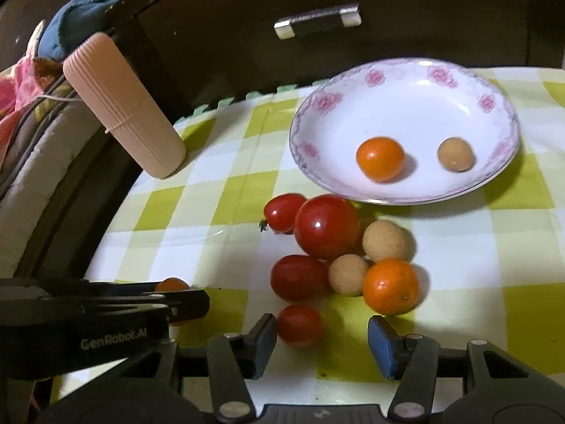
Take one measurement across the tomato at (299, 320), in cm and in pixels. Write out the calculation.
Real size: about 2.3 cm
Endpoints: (299, 304), (301, 347)
Size in the image = sqrt((301 - 299)^2 + (347 - 304)^2) = 43 px
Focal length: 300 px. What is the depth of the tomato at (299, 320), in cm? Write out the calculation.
Distance from the camera = focal length * real size / size in the image = 300 * 2.3 / 43 = 16.0 cm
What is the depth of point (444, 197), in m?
0.155
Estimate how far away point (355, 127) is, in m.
0.242
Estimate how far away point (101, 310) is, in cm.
9.6
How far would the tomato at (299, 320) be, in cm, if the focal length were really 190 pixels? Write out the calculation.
Distance from the camera = focal length * real size / size in the image = 190 * 2.3 / 43 = 10.2 cm
